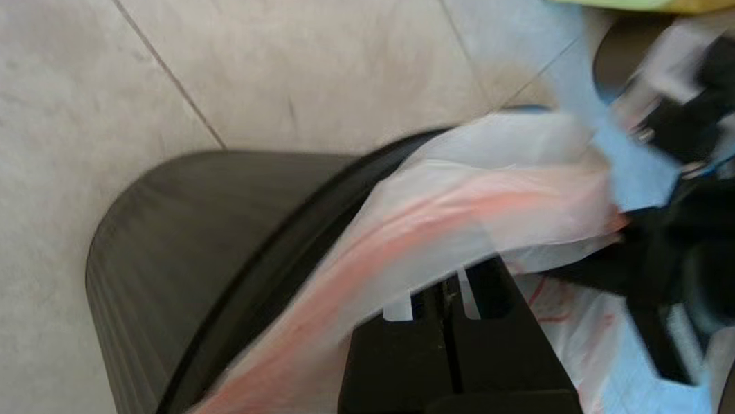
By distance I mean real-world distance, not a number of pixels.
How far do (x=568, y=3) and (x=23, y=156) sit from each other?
0.658 metres

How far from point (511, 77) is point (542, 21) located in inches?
3.90

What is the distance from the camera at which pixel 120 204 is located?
0.354 m

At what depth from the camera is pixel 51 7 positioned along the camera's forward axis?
0.337 metres

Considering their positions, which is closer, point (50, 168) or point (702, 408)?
point (50, 168)

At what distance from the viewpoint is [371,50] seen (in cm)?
47.4

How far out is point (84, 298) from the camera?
1.191ft

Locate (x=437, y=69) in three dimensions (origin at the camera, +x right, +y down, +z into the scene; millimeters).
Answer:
(81, -160, 519)

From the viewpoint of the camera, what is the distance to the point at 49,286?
13.82 inches

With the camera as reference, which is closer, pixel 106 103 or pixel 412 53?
pixel 106 103

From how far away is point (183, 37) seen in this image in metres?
0.382

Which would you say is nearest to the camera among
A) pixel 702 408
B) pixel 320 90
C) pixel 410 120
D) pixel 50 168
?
pixel 50 168

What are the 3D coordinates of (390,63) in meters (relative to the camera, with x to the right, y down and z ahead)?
(0.026, -0.157, 0.487)

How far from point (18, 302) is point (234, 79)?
0.795 ft

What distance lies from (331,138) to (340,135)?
0.011m

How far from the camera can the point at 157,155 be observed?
14.96 inches

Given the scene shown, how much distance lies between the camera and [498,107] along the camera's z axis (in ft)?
1.885

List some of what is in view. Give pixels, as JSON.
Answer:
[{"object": "bin", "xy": [175, 239]}]
